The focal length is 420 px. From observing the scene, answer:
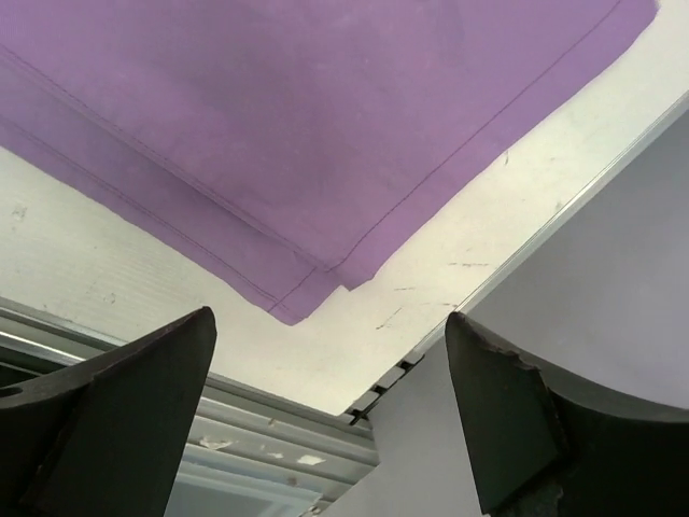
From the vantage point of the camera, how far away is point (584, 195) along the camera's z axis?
0.227 metres

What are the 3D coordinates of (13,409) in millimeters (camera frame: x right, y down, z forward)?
(-46, 20, 57)

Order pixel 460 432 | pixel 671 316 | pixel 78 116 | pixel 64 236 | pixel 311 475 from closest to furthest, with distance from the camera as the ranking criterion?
pixel 78 116, pixel 64 236, pixel 671 316, pixel 460 432, pixel 311 475

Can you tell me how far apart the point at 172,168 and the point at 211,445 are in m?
0.210

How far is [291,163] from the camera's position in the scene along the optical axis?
18.5 cm

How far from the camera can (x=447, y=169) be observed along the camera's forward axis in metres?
0.201

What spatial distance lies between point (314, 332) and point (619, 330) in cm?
17.3

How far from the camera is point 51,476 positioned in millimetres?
66

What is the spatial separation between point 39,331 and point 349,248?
0.165m

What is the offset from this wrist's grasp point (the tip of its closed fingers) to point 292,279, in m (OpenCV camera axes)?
(-0.021, -0.009, 0.074)

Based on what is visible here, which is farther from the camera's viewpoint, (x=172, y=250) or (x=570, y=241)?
(x=570, y=241)

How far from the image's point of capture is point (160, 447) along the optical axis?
0.343ft

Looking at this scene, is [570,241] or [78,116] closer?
[78,116]

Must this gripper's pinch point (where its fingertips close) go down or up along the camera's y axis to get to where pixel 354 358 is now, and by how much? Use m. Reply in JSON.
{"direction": "down", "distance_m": 0.043}

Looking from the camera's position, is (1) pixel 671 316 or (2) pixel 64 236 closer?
(2) pixel 64 236

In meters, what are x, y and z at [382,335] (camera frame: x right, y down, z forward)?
(0.023, 0.044, 0.262)

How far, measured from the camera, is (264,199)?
19.3 centimetres

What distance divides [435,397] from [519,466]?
0.767 ft

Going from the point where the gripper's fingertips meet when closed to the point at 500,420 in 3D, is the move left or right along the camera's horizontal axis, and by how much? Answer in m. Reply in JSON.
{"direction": "right", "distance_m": 0.042}

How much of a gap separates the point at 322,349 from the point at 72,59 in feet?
0.613

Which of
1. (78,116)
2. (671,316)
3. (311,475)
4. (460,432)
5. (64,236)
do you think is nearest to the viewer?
(78,116)

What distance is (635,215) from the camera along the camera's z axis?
23.8 centimetres

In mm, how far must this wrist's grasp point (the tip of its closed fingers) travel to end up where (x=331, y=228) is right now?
68

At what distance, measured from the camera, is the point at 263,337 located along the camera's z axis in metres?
0.245

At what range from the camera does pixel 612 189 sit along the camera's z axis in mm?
228

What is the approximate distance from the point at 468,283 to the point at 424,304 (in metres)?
0.029

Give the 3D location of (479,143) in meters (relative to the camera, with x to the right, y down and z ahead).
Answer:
(0.063, -0.056, 0.196)
